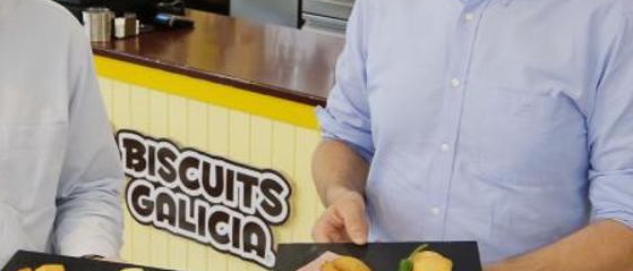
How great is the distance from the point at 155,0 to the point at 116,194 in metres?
2.63

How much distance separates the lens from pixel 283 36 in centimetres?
446

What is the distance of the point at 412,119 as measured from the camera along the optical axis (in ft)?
6.22

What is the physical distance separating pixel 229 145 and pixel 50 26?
77.0 inches

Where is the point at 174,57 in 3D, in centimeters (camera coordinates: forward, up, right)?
(403, 27, -49)

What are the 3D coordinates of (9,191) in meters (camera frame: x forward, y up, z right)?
(1.82, -0.09, -0.49)

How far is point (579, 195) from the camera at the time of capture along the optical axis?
6.10 ft

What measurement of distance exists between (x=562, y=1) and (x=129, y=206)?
2.60m

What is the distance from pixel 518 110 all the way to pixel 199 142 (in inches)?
87.7

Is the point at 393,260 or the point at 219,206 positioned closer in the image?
the point at 393,260

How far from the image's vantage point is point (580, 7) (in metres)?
1.81

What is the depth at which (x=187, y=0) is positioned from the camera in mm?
7189

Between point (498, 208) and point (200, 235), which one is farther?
point (200, 235)

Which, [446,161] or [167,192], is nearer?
[446,161]

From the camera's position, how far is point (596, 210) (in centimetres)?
181

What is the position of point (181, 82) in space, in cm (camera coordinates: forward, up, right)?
(392, 18, -45)

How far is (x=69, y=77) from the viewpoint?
1929 millimetres

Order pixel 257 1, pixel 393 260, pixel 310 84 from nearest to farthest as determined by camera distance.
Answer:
pixel 393 260, pixel 310 84, pixel 257 1

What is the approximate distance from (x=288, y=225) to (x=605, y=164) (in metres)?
2.05

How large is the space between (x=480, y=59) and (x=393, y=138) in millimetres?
198

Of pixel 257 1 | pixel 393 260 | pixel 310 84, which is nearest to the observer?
pixel 393 260

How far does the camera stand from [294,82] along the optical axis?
3740 mm

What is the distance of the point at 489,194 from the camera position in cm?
184
